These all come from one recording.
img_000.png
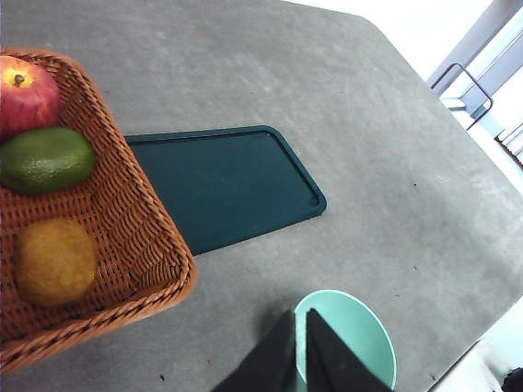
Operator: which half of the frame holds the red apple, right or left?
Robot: left
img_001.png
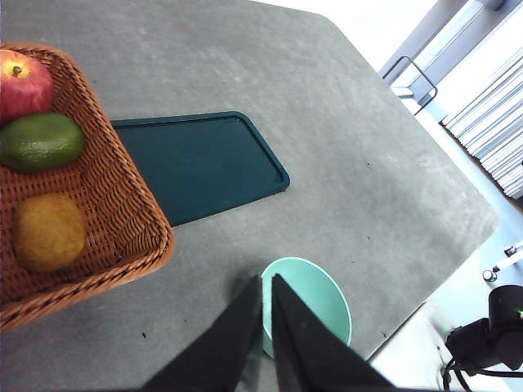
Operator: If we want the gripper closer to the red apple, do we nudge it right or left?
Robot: left
